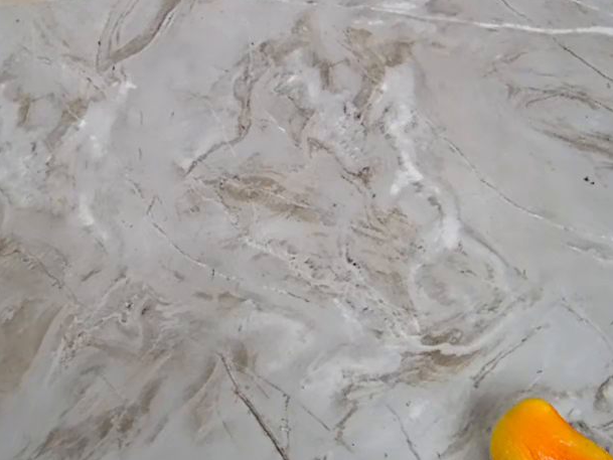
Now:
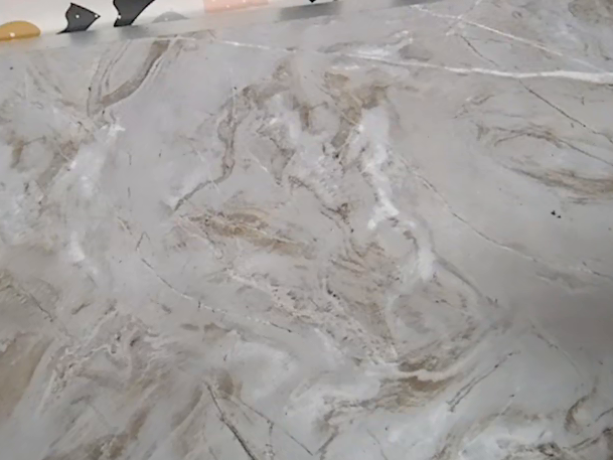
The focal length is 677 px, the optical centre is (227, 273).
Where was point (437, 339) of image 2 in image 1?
[461, 312]
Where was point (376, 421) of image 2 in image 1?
[397, 396]
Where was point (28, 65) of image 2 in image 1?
[35, 18]
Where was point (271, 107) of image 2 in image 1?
[289, 64]
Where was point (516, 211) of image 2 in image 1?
[547, 177]
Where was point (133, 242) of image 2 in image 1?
[144, 205]
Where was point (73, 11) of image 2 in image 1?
out of view
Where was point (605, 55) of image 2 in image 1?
out of view
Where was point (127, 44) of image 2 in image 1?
out of view
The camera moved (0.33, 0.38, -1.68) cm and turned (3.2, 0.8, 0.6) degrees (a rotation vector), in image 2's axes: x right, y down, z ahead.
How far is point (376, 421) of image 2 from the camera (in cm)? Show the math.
In image 1: (397, 396)
Lens distortion: small, but non-square pixels can throw off triangulation
Depth: about 36.3 cm
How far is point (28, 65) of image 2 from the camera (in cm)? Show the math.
In image 1: (35, 18)
Lens distortion: small, but non-square pixels can throw off triangulation
Depth: about 51.2 cm
